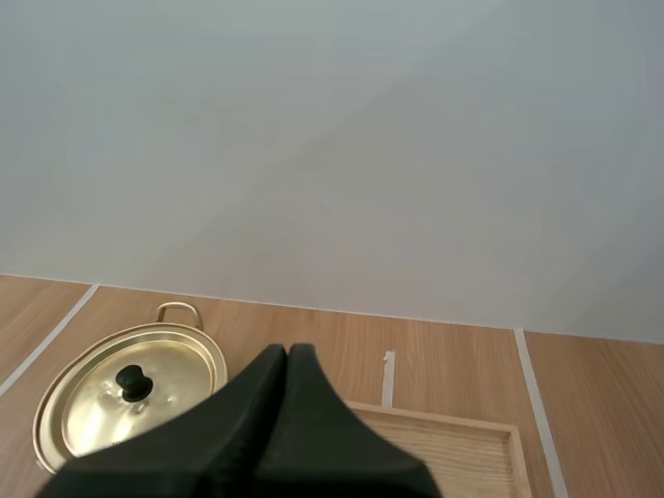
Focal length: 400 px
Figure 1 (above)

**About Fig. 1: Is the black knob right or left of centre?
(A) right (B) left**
B

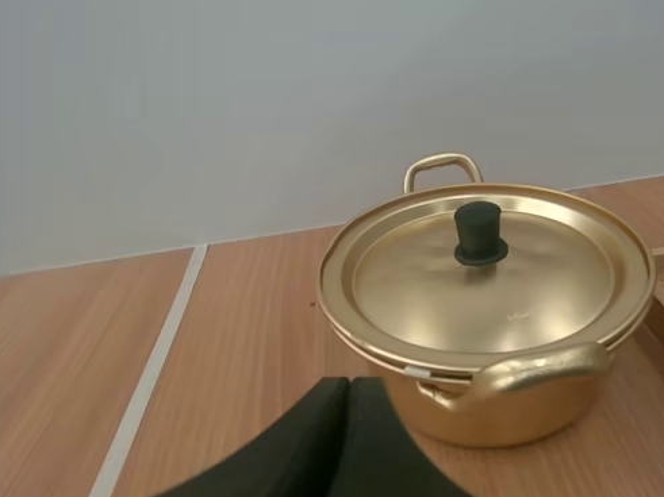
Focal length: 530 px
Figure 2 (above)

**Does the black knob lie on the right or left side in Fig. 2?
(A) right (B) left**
A

